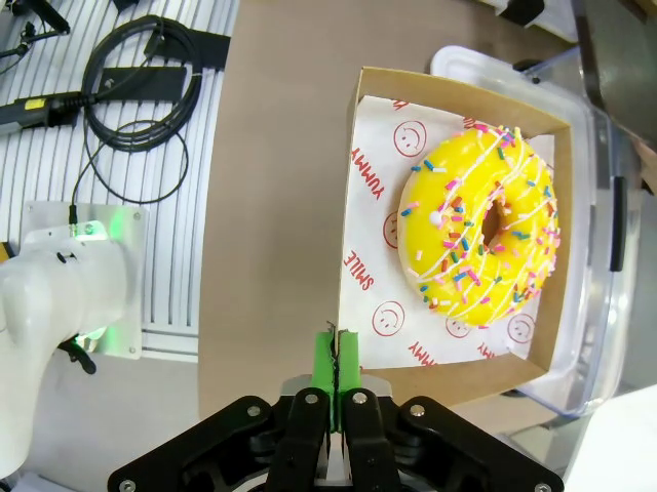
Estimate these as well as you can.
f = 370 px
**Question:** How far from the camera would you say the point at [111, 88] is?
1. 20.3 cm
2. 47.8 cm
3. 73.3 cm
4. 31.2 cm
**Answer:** 2.

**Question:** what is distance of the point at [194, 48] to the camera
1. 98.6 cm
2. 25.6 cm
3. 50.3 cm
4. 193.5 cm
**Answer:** 3.

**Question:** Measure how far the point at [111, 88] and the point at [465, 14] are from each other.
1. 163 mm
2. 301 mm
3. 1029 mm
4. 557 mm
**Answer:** 4.

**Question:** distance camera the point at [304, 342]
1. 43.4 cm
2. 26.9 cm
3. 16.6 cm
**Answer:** 1.

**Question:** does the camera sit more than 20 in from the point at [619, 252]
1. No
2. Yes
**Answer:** 1.

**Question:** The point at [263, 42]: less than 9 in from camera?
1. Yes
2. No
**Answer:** 2.

